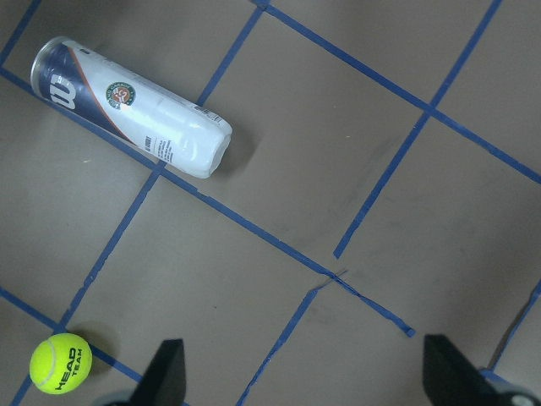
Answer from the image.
1. Say whether pixel <347, 265> is located less than 10 in from the camera that shot this.
No
2. Which is closer to the camera if you compare pixel <268, 188> and pixel <179, 384>?
Pixel <179, 384>
3. Find the distance between pixel <331, 184> and the camera.
19.1 in
4. From the camera, how far is pixel <96, 116>?
16.5 in
5. i need the depth for pixel <270, 186>
19.1 in
6. Quick one: depth of pixel <349, 222>?
19.1 in
